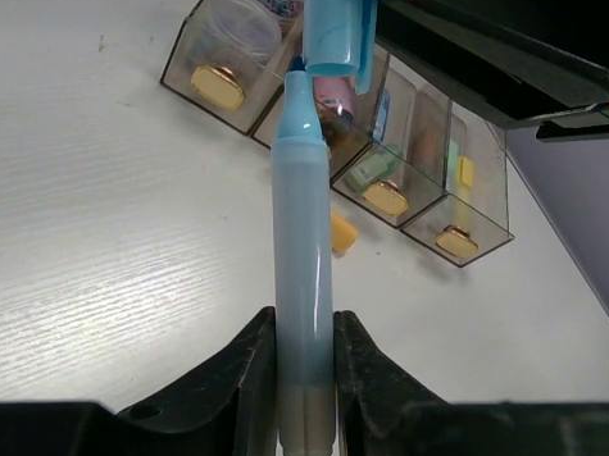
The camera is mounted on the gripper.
sensor-to-pixel x=64, y=311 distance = 27.9 cm
distance from camera to pixel x=54, y=51 = 35.9 cm
depth of pixel x=249, y=309 = 33.9 cm
pixel x=317, y=33 camera range = 12.6 cm
depth offset pixel x=392, y=96 relative to pixel x=219, y=384 = 46.7 cm
true distance pixel x=232, y=331 to pixel x=219, y=384 = 24.3 cm
